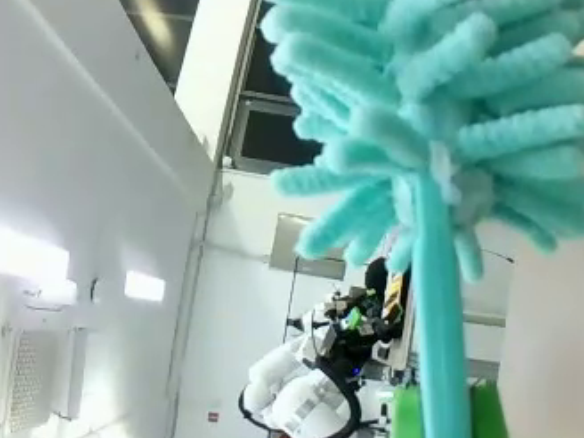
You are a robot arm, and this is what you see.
which farther the point at 565,300 or the point at 387,154 = point at 565,300
foreground pick, the point at 129,403 vs the point at 575,373 = point at 575,373
distance camera to the point at 221,9 (cm) = 515
the point at 166,369 depth (cm) = 511
the point at 292,298 depth value (cm) = 517
